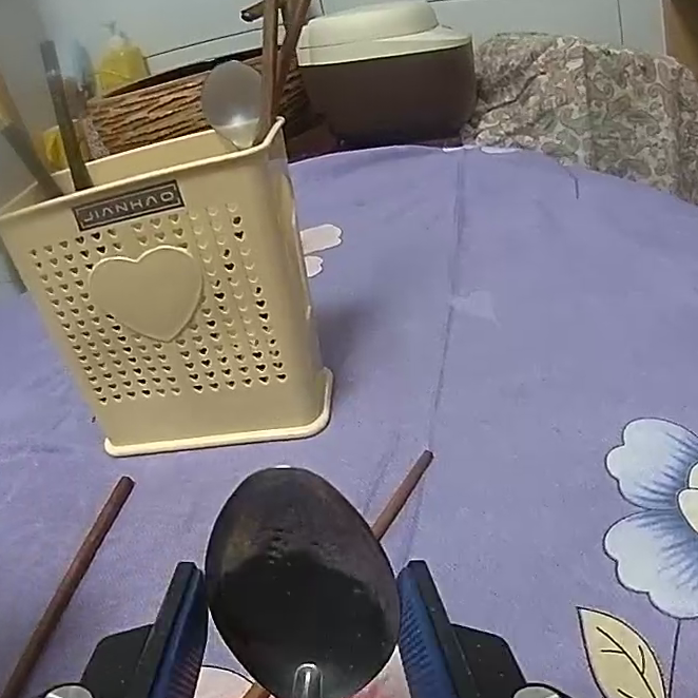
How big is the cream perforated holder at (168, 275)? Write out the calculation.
Physical span ~ 16.7 cm
Edges: (132, 151), (190, 447)
Span in pixels = sqrt((190 - 132)**2 + (447 - 151)**2) = 302 px
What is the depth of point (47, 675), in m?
0.25
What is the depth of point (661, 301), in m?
0.37
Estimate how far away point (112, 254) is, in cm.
28.6
